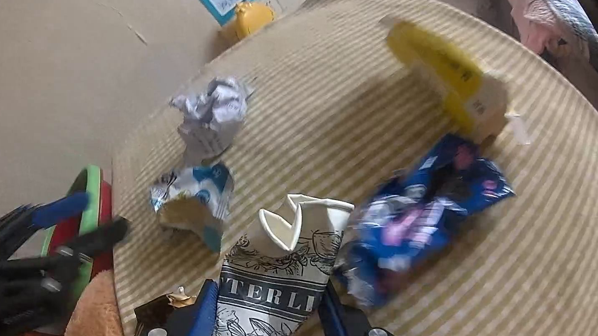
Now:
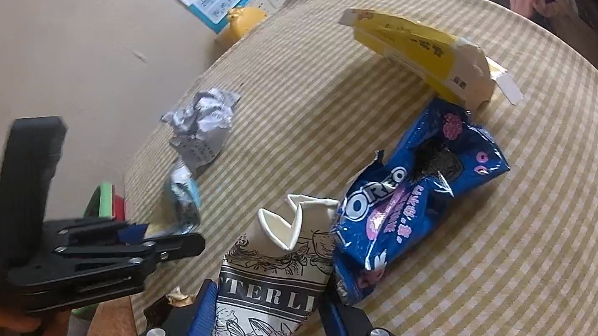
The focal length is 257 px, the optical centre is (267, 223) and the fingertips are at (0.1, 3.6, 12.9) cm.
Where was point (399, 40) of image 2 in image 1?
[431, 57]
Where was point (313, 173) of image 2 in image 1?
[337, 178]
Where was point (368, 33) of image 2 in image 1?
[402, 44]
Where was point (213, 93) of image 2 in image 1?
[231, 83]
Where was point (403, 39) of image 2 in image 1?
[434, 57]
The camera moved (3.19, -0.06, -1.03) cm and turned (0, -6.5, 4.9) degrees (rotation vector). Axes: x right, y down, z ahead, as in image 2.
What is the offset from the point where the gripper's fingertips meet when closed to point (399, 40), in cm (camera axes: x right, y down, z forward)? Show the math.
Match in image 1: (431, 57)
Lens distortion: too large to triangulate
Depth by eye ≈ 11.6 cm
Right of the camera ≈ 8.5 cm
Down from the camera ≈ -11.8 cm
From the fingertips = (right, down, depth) - fingertips = (8.5, -11.8, 11.6) - (0.1, 3.6, 12.9) = (8.4, -15.4, -1.3) cm
Between the fingers? no
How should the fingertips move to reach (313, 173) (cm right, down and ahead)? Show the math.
Match in image 1: (337, 178)
Lens distortion: small
With the camera's turn undone = (337, 178) rotated by (0, 6.5, -4.9) degrees = (365, 169)
Disparity in x = 365 - 313 = 52 px
Pixels from centre = 365 - 267 = 98 px
Depth = (focal length × move right - pixels from centre × move ahead) / disparity = (257 × 3.19 - 98 × (-1.03)) / 52 = (819.83 - (-100.94)) / 52 = 920.77 / 52 = 17.7 cm
Right of the camera ≈ 3.3 cm
Down from the camera ≈ -3.6 cm
From the fingertips = (right, down, depth) - fingertips = (3.3, -3.6, 17.7) - (0.1, 3.6, 12.9) = (3.2, -7.2, 4.8) cm
Between the fingers? no
